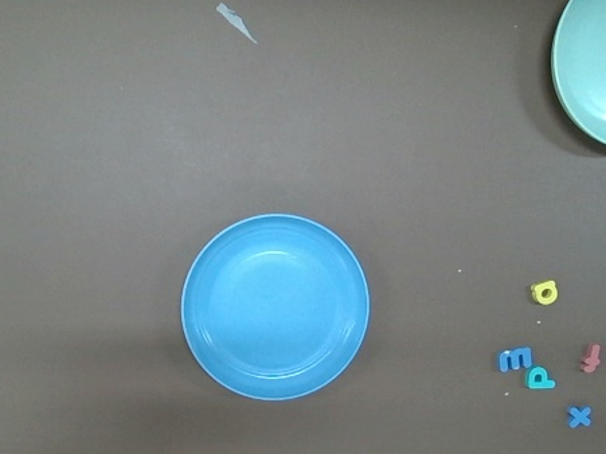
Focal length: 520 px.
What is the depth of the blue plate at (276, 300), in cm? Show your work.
Real span ≈ 19.7 cm
Edges: (182, 306), (368, 306)
Apparent span = 368 - 182 = 186 px
Depth = focal length · real span / apparent span = 520 · 19.7 / 186 = 55.1 cm
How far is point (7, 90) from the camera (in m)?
0.532
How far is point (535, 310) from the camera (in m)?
0.580
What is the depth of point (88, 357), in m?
0.570
